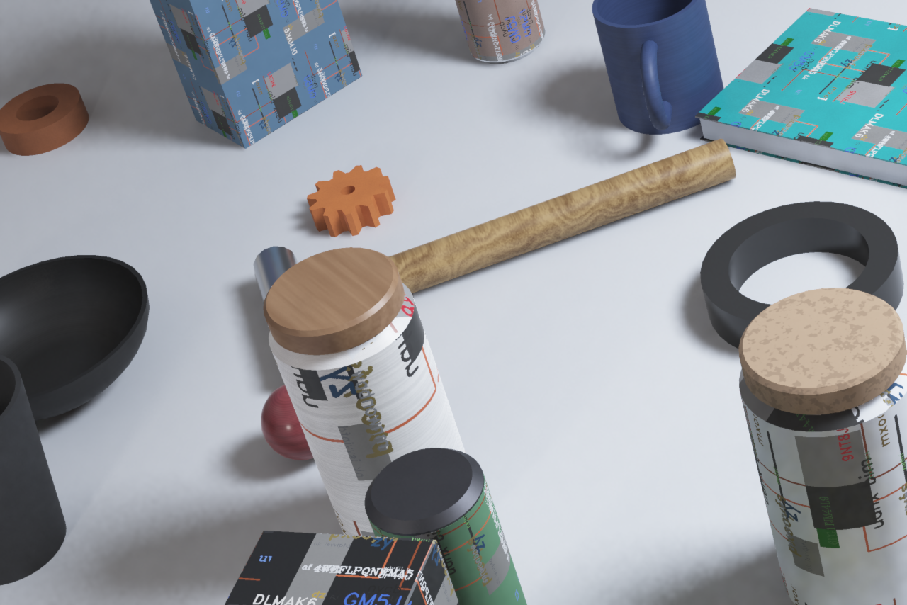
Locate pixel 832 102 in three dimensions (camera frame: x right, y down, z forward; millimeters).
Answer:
(226, -119, 1273)

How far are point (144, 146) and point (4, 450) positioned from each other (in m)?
0.425

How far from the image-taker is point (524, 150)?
1351mm

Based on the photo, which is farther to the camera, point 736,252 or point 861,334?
point 736,252

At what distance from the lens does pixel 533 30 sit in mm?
1433

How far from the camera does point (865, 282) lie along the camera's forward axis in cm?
112.2

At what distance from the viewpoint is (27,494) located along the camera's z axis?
112.0cm

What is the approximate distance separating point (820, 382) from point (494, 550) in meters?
0.157

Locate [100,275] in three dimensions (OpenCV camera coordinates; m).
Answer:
(-0.215, -0.016, 1.307)

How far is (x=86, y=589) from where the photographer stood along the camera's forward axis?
1.124 metres

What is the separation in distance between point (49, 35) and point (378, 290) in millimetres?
733

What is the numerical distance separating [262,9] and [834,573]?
632 millimetres

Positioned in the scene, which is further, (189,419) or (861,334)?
(189,419)

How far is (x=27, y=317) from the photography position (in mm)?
1316

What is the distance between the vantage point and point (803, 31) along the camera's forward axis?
1.344 meters

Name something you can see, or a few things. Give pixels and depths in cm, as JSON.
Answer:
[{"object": "mug", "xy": [658, 61], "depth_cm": 129.3}]

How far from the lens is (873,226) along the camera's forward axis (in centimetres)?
115.8

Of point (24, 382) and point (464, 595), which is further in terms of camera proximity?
point (24, 382)
